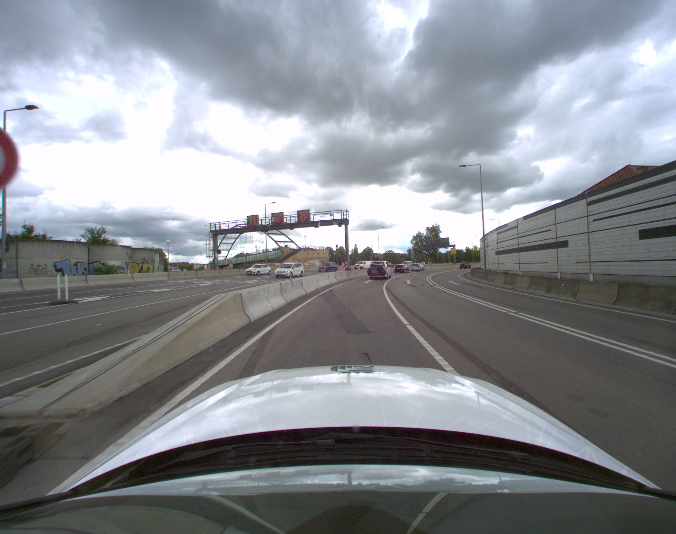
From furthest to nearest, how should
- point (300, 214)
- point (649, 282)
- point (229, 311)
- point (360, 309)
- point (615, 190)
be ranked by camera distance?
point (300, 214), point (615, 190), point (649, 282), point (360, 309), point (229, 311)

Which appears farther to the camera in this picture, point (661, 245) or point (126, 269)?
point (126, 269)

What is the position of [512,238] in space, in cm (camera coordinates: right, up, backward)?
(1440, 235, -2151)

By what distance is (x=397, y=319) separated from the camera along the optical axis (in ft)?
24.4

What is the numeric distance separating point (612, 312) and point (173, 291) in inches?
811

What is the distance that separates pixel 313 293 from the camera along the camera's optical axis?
48.5 feet

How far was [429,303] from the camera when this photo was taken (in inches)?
414

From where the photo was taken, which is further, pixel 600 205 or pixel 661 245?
pixel 600 205

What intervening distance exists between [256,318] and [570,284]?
46.3ft

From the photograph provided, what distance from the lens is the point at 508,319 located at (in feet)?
24.2

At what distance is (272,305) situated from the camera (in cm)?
933

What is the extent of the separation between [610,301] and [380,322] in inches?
385

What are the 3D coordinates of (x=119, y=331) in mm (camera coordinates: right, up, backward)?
(-5373, -1569, -6886)

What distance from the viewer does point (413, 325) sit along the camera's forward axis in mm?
6695

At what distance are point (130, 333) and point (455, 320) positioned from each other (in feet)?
27.1

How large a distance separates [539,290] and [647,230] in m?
5.41

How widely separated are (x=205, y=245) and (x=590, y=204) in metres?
37.5

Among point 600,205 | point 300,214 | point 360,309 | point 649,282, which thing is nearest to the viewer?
point 360,309

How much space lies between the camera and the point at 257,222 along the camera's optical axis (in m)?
34.2

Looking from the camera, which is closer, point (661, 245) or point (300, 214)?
point (661, 245)

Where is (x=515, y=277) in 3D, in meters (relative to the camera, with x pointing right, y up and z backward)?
(12.21, -0.69, -17.86)

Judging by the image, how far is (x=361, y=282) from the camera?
23345mm

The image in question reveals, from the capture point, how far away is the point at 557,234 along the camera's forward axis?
49.9ft
